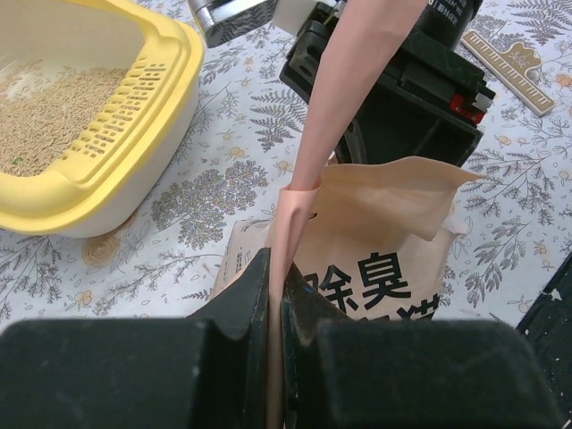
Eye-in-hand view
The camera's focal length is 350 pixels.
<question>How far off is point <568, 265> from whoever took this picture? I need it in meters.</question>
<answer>about 0.33 meters</answer>
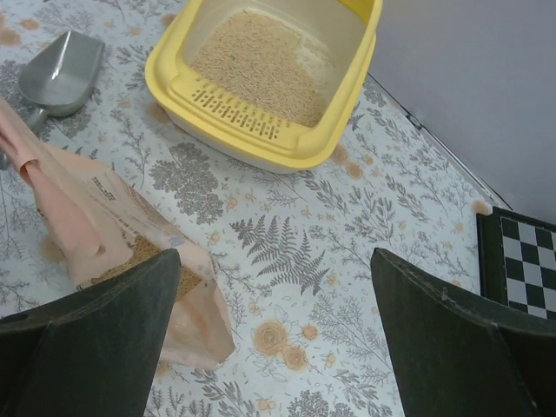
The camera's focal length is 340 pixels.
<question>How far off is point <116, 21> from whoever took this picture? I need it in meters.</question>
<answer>about 0.55 meters</answer>
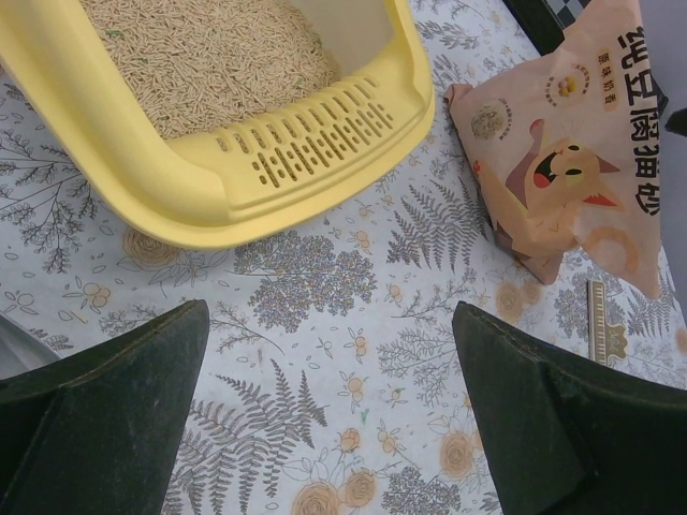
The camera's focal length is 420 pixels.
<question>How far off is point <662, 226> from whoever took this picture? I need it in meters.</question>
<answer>about 0.68 meters</answer>
